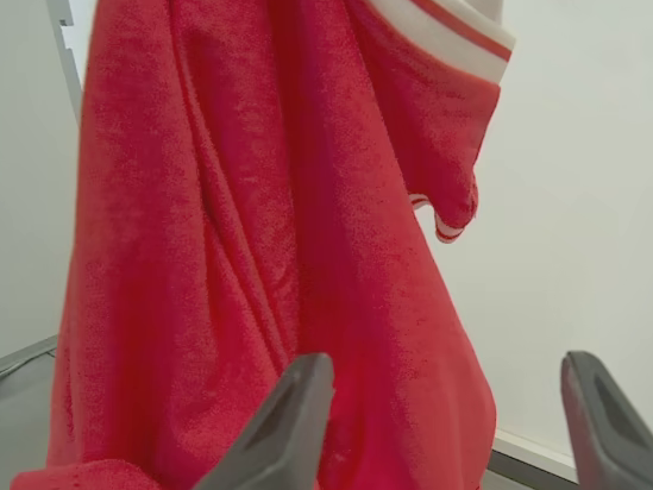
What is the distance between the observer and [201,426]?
15.8cm

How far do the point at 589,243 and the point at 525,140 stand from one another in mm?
118

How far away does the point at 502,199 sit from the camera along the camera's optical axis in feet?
1.95

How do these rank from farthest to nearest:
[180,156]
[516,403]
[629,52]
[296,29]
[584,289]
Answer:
[516,403] → [584,289] → [629,52] → [296,29] → [180,156]

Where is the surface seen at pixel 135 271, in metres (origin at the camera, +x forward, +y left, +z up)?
(0.159, 0.047, -0.008)

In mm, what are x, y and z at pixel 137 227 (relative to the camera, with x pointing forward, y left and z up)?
(159, 45, 3)

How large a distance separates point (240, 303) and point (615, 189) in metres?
0.46

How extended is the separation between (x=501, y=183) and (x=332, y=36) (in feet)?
1.45

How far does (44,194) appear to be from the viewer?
3.059 feet

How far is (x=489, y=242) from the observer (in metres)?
0.62

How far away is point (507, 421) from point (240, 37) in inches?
23.69

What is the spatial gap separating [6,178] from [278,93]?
2.698 feet

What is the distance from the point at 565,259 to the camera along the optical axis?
561 mm

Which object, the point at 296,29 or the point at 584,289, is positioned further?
the point at 584,289

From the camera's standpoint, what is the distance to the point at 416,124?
189mm

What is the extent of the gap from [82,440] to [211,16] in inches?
4.56

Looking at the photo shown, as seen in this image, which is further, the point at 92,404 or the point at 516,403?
the point at 516,403

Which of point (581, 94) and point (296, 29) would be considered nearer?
point (296, 29)

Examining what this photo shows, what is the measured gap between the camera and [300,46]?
0.611 feet

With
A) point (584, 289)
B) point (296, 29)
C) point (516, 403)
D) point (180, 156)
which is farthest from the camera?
point (516, 403)

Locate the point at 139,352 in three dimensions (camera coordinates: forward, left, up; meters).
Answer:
(0.162, 0.048, -0.029)

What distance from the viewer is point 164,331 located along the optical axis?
0.16 m

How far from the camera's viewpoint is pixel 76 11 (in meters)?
0.91
